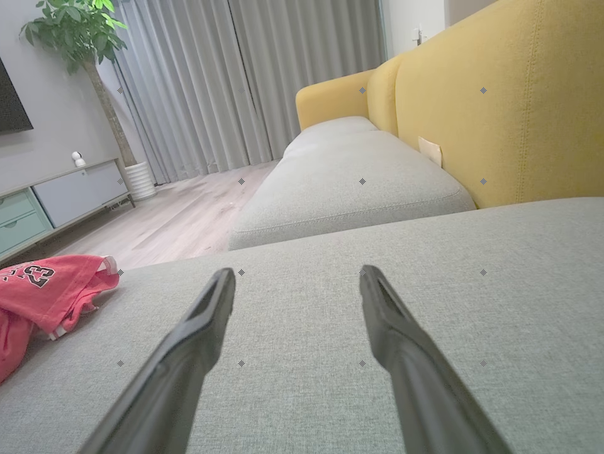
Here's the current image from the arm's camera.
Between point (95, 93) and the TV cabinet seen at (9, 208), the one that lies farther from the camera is point (95, 93).
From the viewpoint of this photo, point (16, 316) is 0.32 m away.
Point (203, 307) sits 0.09 m from the camera.
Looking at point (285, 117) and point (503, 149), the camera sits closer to point (503, 149).
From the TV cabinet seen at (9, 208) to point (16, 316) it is 2.18 m.
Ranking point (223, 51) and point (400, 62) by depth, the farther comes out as point (223, 51).
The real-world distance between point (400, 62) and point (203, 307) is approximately 1.71 m.
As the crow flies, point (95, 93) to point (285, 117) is 2.04 m.
